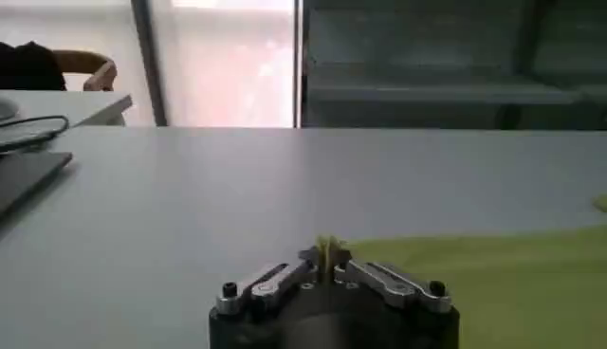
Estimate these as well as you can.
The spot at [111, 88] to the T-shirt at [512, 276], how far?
139.1 cm
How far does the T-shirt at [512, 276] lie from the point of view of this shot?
21.3 cm
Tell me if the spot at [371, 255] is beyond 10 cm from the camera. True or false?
true
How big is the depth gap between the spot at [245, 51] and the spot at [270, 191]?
116.0 cm
